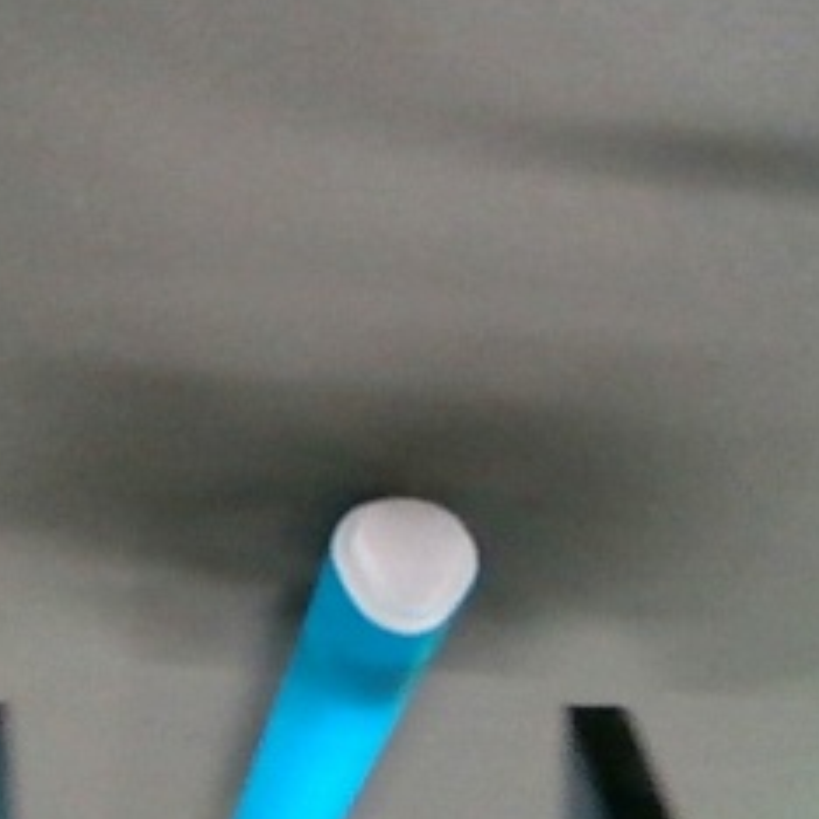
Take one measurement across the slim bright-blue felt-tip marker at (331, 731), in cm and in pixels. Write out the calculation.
Actual size ≈ 1.4 cm
Edges: (274, 700), (378, 757)
Apparent size = √((378 − 274)² + (757 − 700)²) = 119 px
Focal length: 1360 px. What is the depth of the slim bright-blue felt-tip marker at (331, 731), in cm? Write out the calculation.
Depth = focal length × actual size / apparent size = 1360 × 1.4 / 119 = 16.0 cm
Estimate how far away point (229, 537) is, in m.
0.150
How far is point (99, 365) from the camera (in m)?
0.128
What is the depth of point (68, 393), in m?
0.132
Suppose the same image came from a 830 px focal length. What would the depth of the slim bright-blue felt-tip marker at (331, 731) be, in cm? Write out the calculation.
Depth = focal length × actual size / apparent size = 830 × 1.4 / 119 = 9.8 cm
